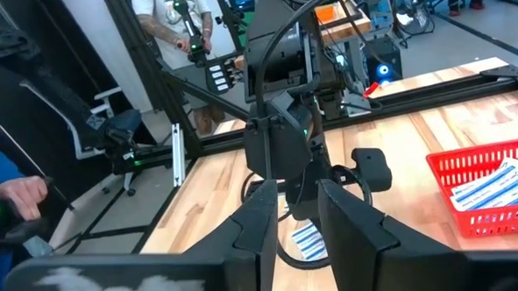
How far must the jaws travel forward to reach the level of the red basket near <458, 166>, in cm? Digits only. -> 26.2
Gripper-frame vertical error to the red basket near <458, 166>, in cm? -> down by 10.8
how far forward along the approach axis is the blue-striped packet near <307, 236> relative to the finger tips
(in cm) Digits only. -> 25.0
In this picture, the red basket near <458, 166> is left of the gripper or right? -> right
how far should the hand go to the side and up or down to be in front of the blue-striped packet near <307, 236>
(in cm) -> right by 3.5 / down by 21.6
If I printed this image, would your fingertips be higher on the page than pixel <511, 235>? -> yes
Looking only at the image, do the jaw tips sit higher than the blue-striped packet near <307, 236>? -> yes
